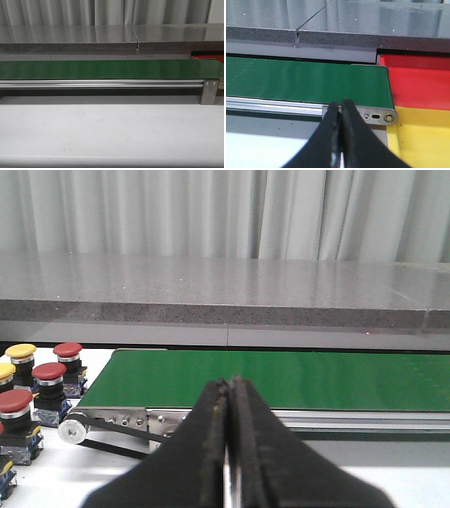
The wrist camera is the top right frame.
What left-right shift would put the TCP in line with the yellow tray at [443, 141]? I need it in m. right: 0.165 m
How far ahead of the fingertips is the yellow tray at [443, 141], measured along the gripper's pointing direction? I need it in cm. 20.6 cm
